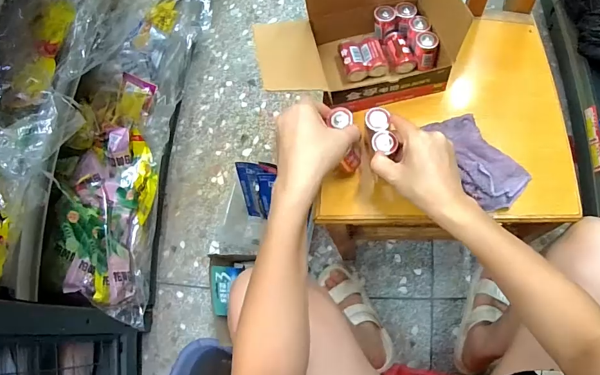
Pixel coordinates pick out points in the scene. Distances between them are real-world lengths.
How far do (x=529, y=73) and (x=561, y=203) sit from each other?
224 mm

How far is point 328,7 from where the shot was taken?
1.673 ft

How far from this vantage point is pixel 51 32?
62.3 cm

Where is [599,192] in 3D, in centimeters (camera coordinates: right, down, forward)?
(65.9, 0.4, 69.2)

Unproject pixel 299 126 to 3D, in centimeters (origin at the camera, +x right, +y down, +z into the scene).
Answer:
(-0.1, -6.1, 39.7)

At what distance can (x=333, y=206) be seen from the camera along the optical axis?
1.691 feet

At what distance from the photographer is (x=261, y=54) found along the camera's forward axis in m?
0.498

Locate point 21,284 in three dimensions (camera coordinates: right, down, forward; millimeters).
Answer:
(-474, 151, 525)

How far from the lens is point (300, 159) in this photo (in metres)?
0.383

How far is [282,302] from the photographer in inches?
14.12

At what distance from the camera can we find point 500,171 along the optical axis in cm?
46.7

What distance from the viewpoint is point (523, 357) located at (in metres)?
0.443

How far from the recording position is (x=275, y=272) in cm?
36.3
